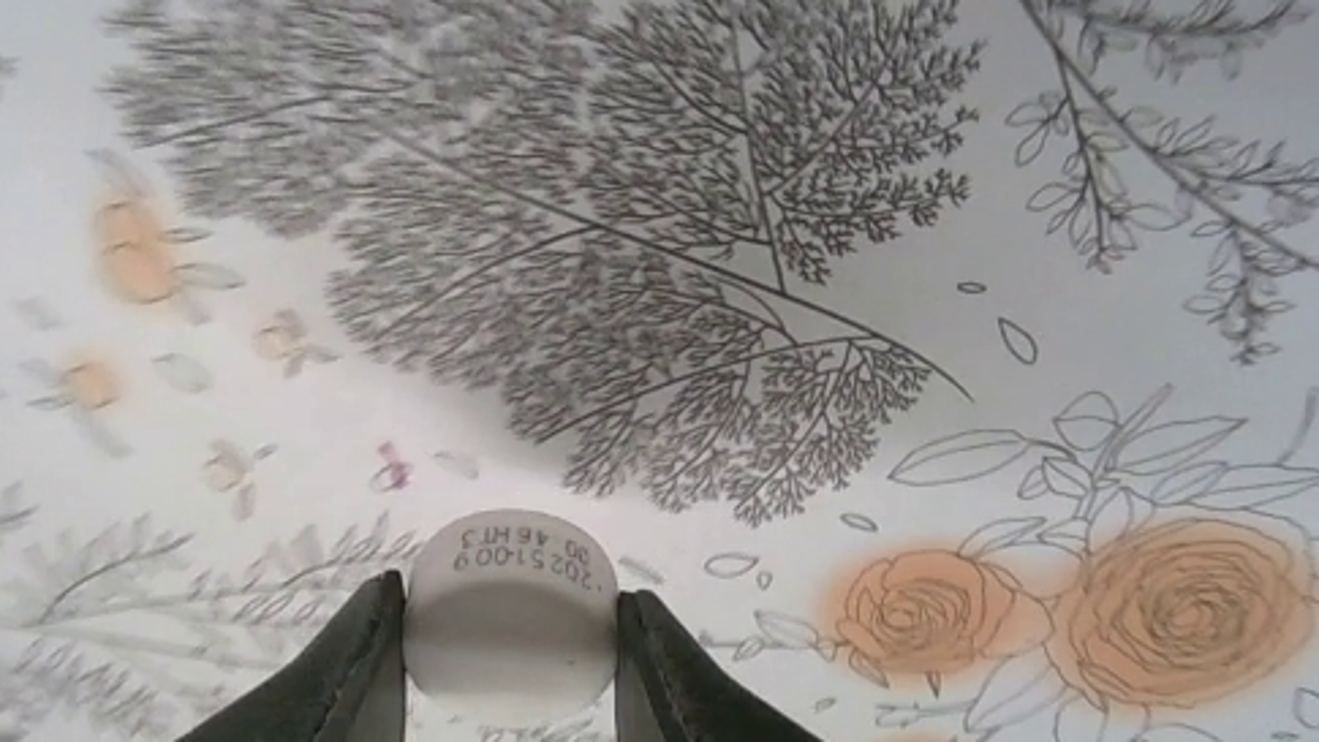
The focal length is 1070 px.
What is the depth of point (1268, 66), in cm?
13.4
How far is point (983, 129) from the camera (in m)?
0.142
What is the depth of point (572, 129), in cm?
15.0
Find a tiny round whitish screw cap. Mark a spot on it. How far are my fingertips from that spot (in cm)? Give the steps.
Where the fingertips would meet: pixel (514, 606), depth ≈ 14.9 cm
Tiny round whitish screw cap: pixel (509, 604), depth ≈ 13.8 cm
Forward = object depth - fingertip depth = 13.8 - 14.9 = -1.1 cm
Right of the fingertips ≈ -0.1 cm
Down from the fingertips ≈ -0.2 cm
Total distance = sqrt(forward^2 + right^2 + down^2) = sqrt((-1.1)^2 + (-0.1)^2 + (-0.2)^2) = 1.1 cm
